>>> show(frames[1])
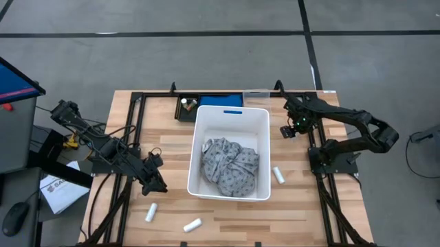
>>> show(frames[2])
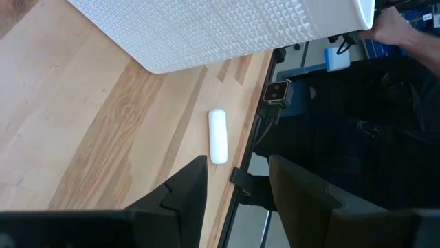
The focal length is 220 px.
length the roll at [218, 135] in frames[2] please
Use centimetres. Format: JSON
{"answer_cm": 8.1}
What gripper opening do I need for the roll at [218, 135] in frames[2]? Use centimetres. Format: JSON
{"answer_cm": 2.8}
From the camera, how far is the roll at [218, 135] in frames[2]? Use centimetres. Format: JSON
{"answer_cm": 32.4}
